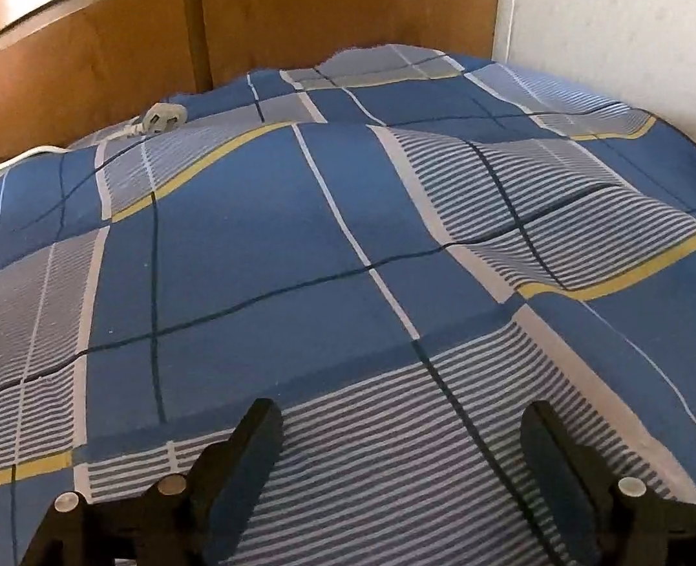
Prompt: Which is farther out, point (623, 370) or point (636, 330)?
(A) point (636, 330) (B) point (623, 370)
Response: A

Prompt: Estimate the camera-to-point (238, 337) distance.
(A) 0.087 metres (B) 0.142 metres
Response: B

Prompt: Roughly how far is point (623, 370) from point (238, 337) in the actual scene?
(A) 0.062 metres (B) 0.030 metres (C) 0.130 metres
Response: C

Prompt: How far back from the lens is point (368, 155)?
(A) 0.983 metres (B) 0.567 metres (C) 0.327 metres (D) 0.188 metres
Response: D

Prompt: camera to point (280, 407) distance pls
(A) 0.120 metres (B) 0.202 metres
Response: A

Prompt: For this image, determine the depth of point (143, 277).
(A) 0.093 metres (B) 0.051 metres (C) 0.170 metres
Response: C

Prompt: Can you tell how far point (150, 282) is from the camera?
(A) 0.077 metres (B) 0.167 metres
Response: B

